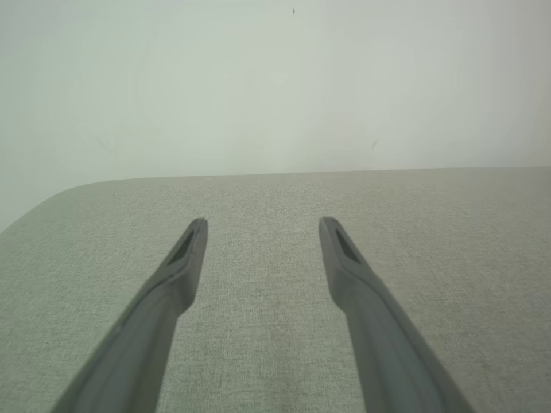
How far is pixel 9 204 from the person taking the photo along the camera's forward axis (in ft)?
2.04

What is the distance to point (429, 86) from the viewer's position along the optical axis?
58.7 cm

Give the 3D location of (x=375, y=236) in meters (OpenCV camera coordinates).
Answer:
(0.106, 0.031, 0.296)

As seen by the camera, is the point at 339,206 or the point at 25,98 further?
the point at 25,98

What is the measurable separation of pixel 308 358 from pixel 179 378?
0.286 feet

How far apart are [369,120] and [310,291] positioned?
0.49 meters

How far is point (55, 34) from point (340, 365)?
0.69 metres

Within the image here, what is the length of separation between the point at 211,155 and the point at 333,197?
0.34 metres

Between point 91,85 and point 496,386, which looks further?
point 91,85

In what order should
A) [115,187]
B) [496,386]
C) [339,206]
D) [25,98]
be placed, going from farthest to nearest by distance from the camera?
1. [25,98]
2. [115,187]
3. [339,206]
4. [496,386]

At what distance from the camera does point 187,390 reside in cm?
16.7

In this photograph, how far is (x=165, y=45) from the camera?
1.684ft

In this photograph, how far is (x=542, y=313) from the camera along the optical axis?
21.4 centimetres

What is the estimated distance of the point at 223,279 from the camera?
9.47 inches

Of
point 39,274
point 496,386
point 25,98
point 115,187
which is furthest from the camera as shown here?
point 25,98

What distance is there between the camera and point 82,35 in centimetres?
49.1

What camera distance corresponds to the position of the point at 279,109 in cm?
58.4

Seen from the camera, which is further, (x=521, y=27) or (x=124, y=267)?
(x=521, y=27)

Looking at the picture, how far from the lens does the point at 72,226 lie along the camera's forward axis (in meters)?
0.33

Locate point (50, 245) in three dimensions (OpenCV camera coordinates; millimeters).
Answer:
(-255, 44, 293)

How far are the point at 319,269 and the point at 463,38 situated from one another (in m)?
0.59

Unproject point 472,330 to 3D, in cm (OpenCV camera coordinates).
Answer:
(14.6, 9.2, 20.3)

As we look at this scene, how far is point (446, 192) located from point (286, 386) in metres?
0.35
